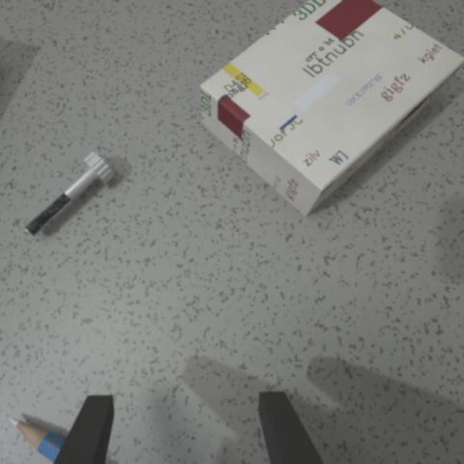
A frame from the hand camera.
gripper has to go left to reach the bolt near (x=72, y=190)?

Yes.

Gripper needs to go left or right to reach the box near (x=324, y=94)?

right

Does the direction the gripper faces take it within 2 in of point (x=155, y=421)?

Yes.

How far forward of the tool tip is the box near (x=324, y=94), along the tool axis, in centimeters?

6.3

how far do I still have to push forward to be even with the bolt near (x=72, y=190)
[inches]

2.7

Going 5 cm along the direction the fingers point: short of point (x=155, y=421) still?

No.

